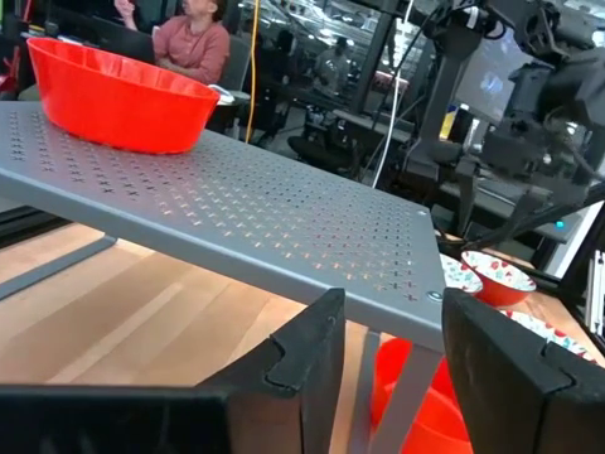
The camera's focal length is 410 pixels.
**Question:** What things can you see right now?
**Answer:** A grey rack, red containers, patterned bowls, a person, cables and robot arms

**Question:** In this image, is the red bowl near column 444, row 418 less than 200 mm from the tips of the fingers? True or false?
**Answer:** False.

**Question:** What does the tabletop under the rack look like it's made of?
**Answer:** Wood

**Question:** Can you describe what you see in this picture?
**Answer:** Past my dark gripper fingers, a grey perforated rack stands on a wooden tabletop with red containers and patterned bowls around it, and a person and robotic equipment are in the background.

